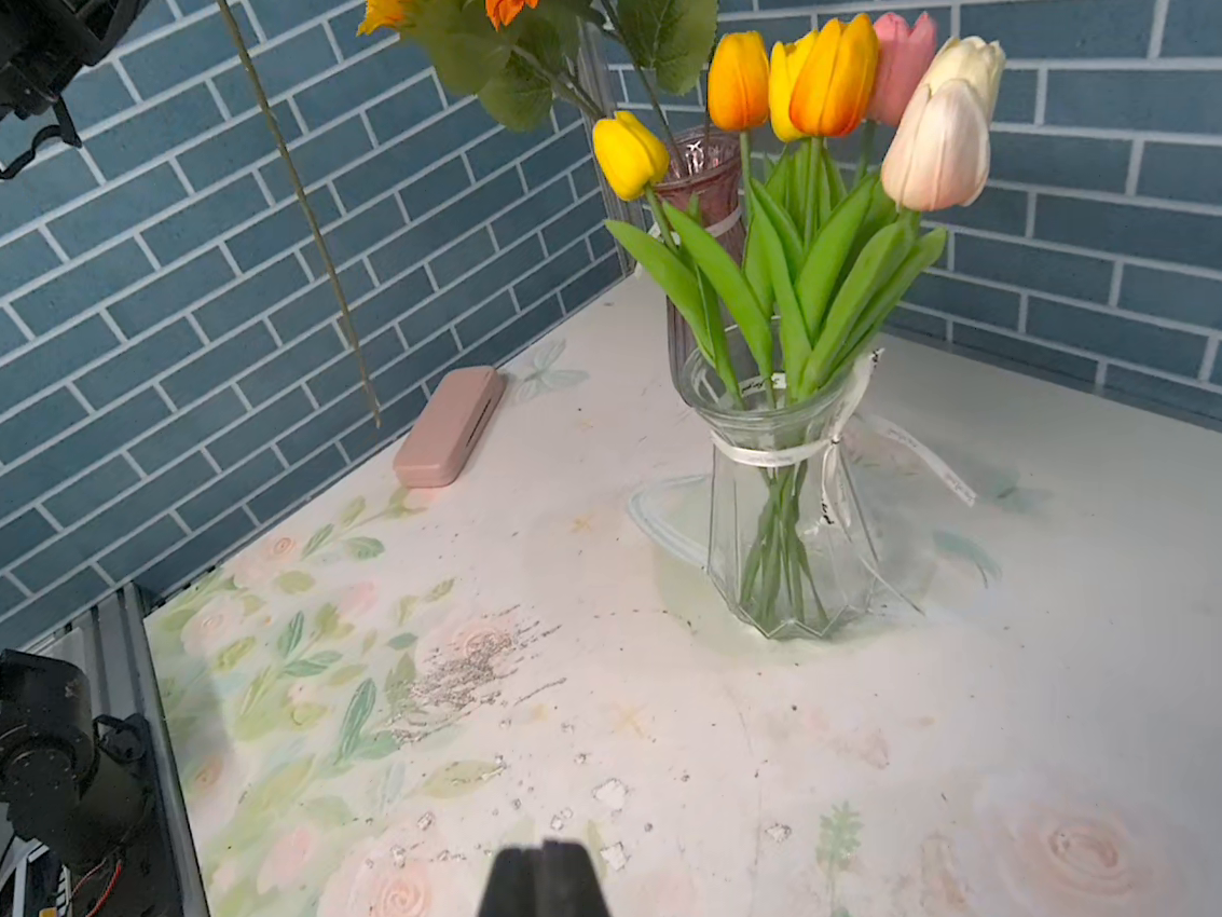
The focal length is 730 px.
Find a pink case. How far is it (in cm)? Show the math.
Position in the image: (444, 438)
Edges: (413, 487), (487, 366)
Size in the image = √((487 - 413)² + (487 - 366)²) = 142 px
Physical size ≈ 15.7 cm
Distance from the camera = focal length · physical size / size in the image = 730 · 15.7 / 142 = 80.7 cm
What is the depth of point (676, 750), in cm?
46.4
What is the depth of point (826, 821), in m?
0.406
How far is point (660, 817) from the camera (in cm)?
43.8
